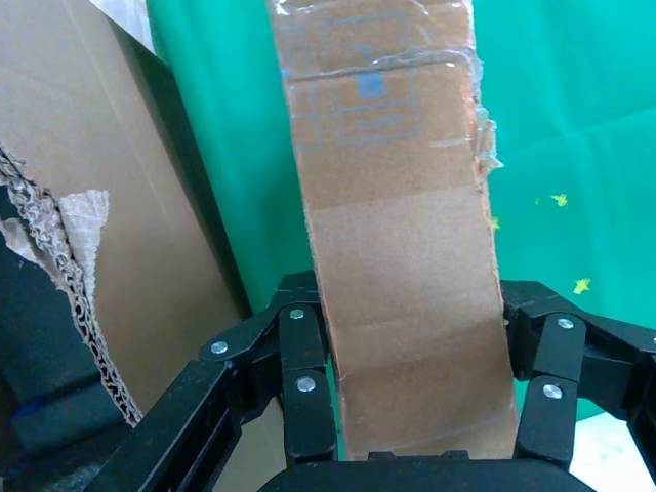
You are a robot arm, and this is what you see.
[INFO] the box at (395, 204) distance from point (445, 247): 0.018 metres
[INFO] the box at (395, 204) z-depth: 0.121 metres
[INFO] range to point (39, 309): 0.403 metres
[INFO] more distant: point (377, 296) or point (543, 97): Point (543, 97)
